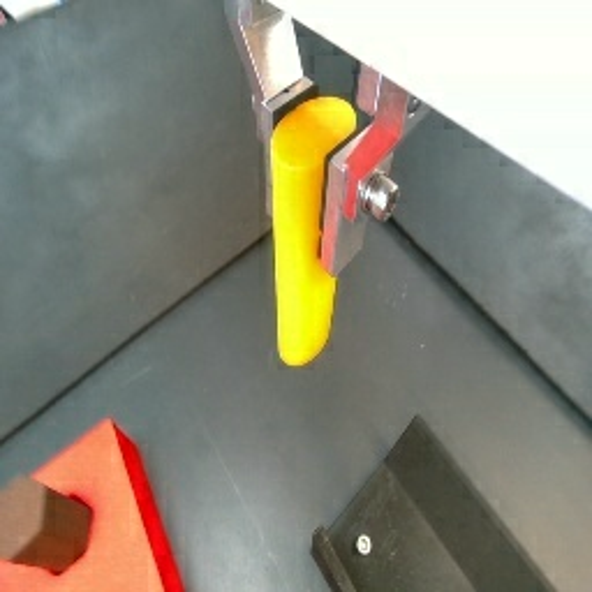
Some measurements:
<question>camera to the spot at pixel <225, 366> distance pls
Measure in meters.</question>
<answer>Maybe 0.334 meters.</answer>
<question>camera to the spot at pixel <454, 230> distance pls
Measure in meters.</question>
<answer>Maybe 0.353 meters.</answer>
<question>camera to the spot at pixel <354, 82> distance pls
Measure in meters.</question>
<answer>Maybe 0.385 meters.</answer>
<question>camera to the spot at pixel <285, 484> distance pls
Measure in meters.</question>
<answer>Maybe 0.289 meters.</answer>
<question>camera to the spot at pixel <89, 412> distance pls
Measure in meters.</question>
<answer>Maybe 0.319 meters.</answer>
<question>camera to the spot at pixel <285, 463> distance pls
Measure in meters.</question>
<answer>Maybe 0.296 meters.</answer>
